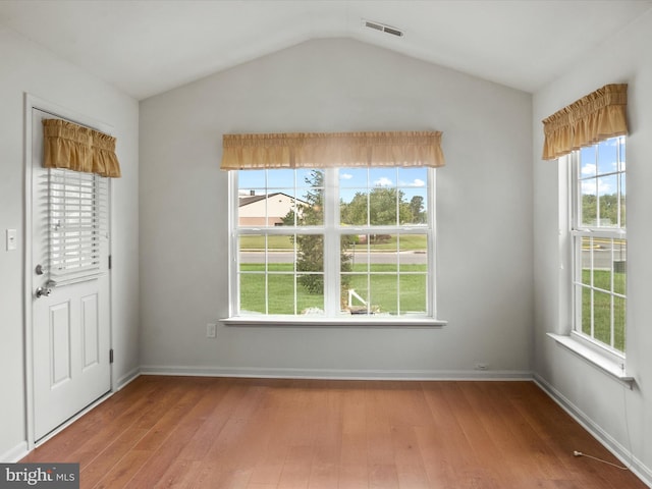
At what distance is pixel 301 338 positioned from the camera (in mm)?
4188

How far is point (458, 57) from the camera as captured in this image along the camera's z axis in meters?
3.80

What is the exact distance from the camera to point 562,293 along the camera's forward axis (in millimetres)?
3580

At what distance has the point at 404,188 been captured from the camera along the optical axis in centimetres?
423

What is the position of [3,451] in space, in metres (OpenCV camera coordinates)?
(-1.84, 1.18, 2.63)

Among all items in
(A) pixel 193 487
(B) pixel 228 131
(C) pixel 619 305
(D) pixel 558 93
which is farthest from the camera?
(B) pixel 228 131

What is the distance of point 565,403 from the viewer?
11.3 feet

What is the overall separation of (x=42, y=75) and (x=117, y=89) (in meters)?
0.96

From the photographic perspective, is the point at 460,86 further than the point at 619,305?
Yes

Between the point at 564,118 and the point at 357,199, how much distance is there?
179 centimetres

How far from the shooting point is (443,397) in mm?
3711

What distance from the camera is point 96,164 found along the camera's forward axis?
3.49 meters

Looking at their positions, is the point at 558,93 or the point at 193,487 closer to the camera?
the point at 193,487

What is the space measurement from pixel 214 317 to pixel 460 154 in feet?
8.78

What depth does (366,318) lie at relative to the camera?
4.22 metres

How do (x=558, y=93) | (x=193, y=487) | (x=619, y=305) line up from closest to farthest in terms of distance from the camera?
(x=193, y=487) → (x=619, y=305) → (x=558, y=93)

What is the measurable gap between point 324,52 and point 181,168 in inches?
65.9

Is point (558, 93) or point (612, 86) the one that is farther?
point (558, 93)

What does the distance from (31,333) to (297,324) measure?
2.04m

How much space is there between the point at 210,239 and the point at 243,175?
672 mm

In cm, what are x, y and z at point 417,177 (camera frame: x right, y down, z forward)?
(83, -61, 421)

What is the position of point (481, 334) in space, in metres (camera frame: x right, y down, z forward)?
(1.38, 0.80, 4.12)

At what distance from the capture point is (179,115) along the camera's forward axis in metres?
4.25
